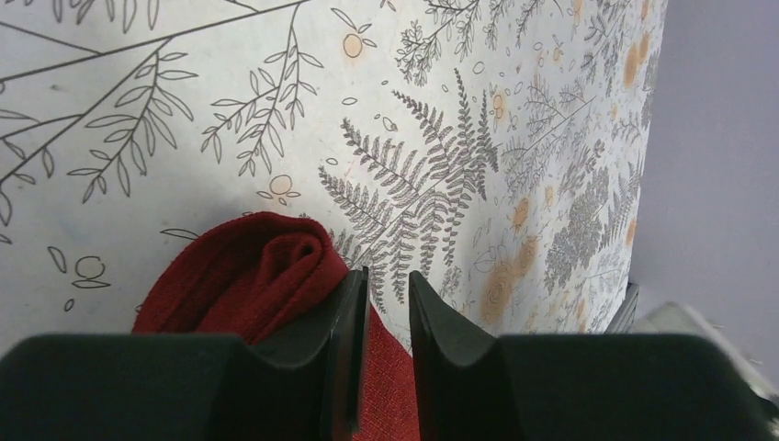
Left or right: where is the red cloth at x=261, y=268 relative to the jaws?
left
